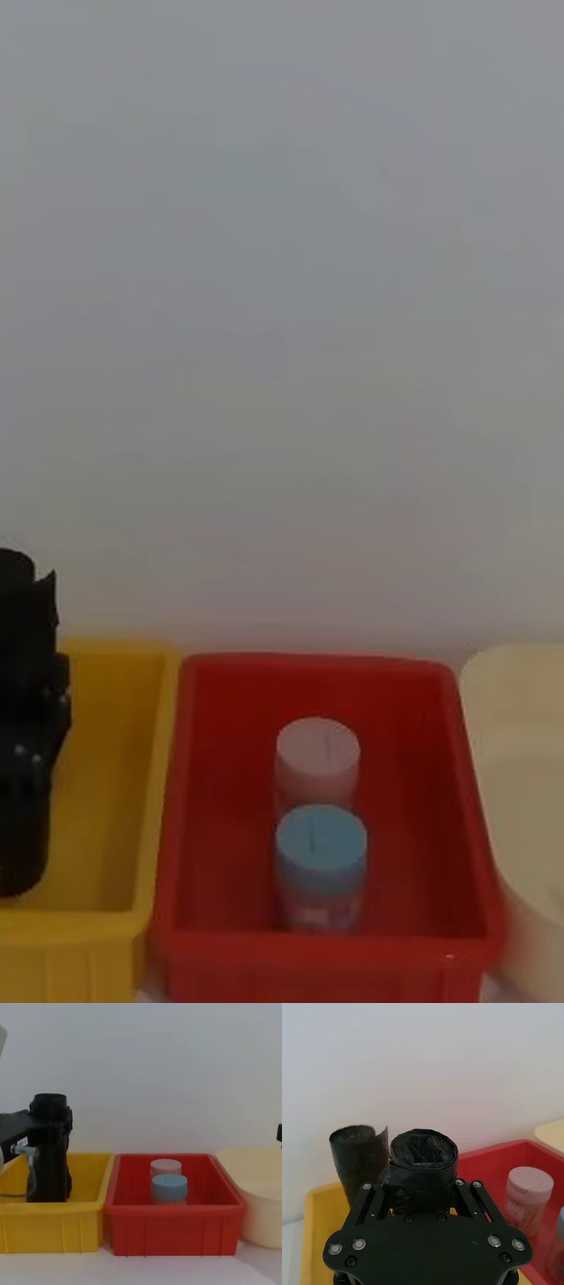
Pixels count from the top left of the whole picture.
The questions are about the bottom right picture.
- Distance, the surface at [419, 1169] to the garbage bag seen at [423, 1157]? Reply in plain English.
- A string stretched from the surface at [419, 1169] to the garbage bag seen at [423, 1157] would measure 15 mm.
- distance from camera to the surface at [430, 1218]? Reply in plain English.
- In this image, the depth of the surface at [430, 1218] is roughly 119 mm.
- Which is nearer in depth, the garbage bag seen at [423, 1157] or the surface at [339, 1263]? Reply in plain English.
- When the garbage bag seen at [423, 1157] and the surface at [339, 1263] are compared by distance to the camera, the closer is the surface at [339, 1263].
- Is the surface at [514, 1142] out past 190 mm from the camera?
- Yes
- Which is at a greater distance from the camera, the surface at [388, 1024] or the surface at [416, 1114]? Reply in plain English.
- Of the surface at [388, 1024] and the surface at [416, 1114], the more remote from the camera is the surface at [416, 1114].
- Of the surface at [419, 1169] and the surface at [389, 1043], is the latter farther from the camera?
- Yes
- Tell me how far it is between the surface at [388, 1024] and the surface at [416, 1114]. Reply in plain English.
- The estimated distance from the surface at [416, 1114] to the surface at [388, 1024] is 129 mm.
